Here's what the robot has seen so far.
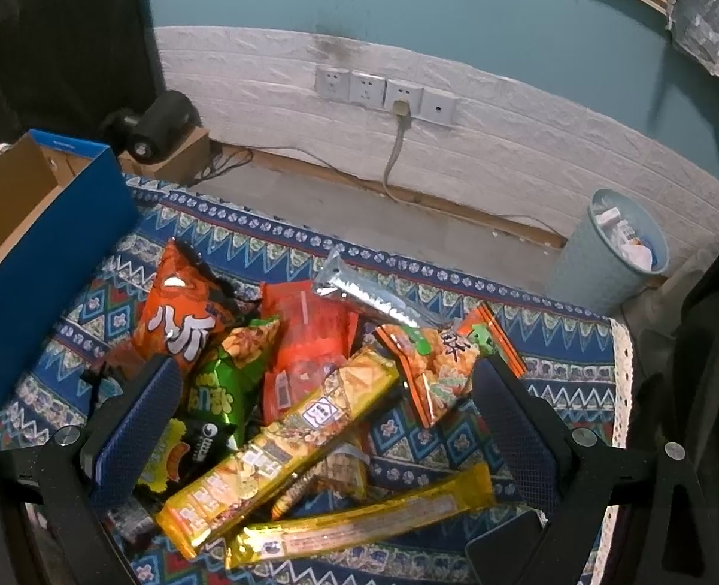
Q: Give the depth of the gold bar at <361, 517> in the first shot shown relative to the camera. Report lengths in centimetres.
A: 24 centimeters
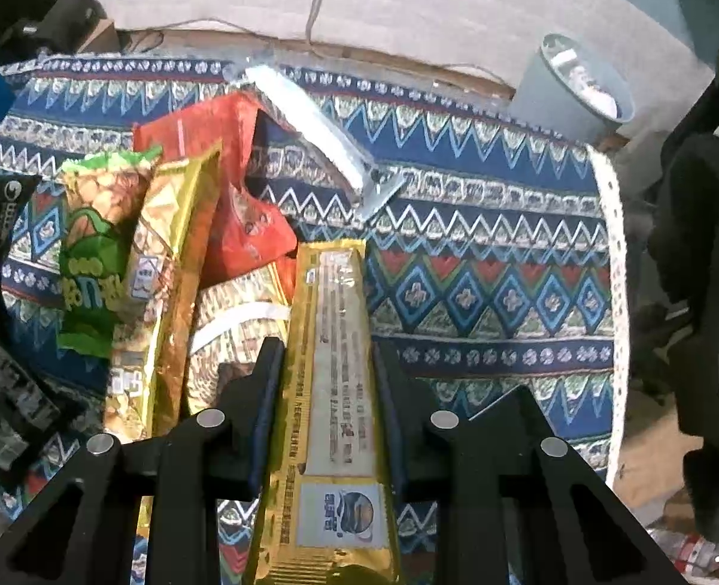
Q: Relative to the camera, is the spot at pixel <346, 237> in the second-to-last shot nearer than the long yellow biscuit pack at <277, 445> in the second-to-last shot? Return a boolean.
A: False
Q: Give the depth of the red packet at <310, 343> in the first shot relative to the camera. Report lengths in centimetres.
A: 31 centimeters
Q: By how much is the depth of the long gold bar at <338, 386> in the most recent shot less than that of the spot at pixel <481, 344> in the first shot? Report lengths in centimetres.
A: 19 centimeters
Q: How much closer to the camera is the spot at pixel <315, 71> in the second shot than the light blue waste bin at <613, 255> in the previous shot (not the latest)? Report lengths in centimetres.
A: 34 centimeters
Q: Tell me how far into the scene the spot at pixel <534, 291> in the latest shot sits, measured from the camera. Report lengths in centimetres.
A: 26 centimeters
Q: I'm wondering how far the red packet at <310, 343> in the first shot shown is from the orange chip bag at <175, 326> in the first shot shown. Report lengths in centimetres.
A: 11 centimeters
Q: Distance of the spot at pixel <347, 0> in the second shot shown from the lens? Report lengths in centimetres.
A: 62 centimeters
